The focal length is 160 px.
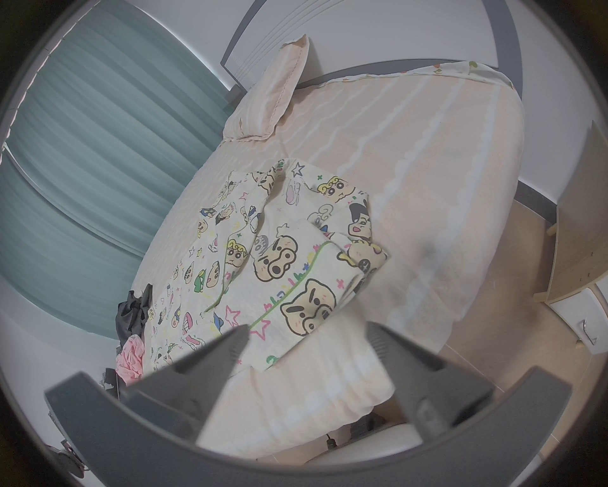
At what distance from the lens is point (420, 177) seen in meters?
0.151

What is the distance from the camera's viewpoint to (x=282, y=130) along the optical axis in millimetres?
416

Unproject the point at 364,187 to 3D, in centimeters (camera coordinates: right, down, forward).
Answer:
(7.4, -6.8, 18.6)

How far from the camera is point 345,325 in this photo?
13.2 centimetres

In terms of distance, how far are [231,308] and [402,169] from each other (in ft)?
0.817

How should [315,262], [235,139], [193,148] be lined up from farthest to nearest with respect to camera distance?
[193,148] → [235,139] → [315,262]

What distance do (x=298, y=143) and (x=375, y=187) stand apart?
0.235 metres

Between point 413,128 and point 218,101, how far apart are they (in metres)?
1.732

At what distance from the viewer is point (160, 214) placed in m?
1.214

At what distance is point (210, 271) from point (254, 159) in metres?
0.312

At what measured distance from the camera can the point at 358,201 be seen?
167 mm

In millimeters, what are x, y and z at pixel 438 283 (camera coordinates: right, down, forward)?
(111, 32, 111)

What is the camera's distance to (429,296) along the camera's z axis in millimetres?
110

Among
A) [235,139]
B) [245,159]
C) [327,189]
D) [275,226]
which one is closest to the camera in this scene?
[327,189]

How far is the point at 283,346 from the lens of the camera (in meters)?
0.126

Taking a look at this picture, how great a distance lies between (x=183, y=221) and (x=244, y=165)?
1.221 ft

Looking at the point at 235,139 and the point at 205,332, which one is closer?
the point at 205,332

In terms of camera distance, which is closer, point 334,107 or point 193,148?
point 334,107

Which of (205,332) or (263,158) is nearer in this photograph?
(205,332)

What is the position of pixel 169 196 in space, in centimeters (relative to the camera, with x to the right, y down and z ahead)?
(-122.2, -43.4, 119.9)

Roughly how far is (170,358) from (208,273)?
200 mm

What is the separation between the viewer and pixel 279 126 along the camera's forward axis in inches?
17.31

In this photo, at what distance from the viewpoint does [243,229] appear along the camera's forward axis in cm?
26.0
